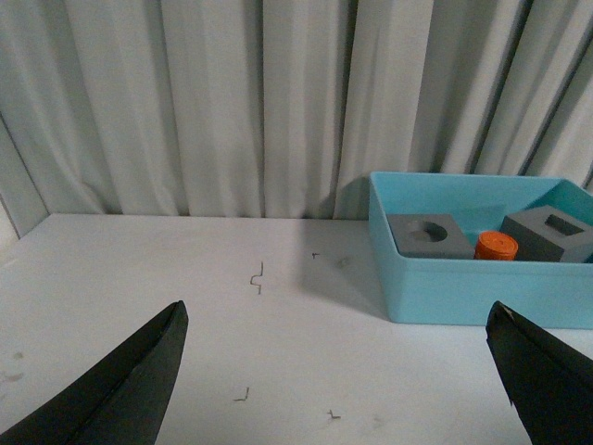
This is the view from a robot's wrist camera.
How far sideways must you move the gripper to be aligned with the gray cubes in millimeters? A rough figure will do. right: 165
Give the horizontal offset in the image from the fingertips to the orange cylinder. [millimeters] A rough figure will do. right: 239
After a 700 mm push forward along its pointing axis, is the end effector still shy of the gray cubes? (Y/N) N
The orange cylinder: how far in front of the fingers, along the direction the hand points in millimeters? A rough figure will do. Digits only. 301
